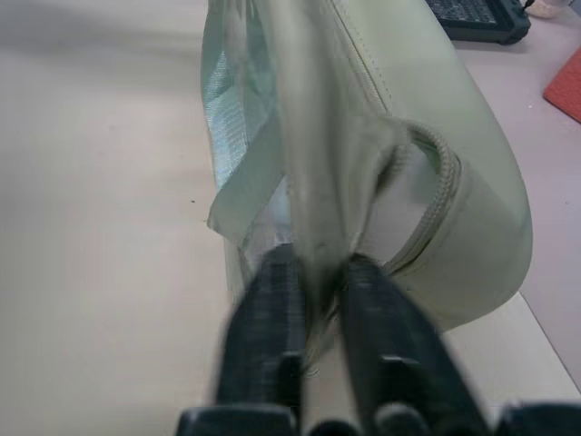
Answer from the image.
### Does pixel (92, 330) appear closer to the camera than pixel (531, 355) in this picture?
Yes

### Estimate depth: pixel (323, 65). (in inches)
4.0 inches

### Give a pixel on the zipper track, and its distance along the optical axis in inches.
(427, 219), 3.6 inches

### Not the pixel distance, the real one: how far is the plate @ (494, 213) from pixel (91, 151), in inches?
I can't spot any plate.

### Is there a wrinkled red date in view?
No

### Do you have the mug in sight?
No

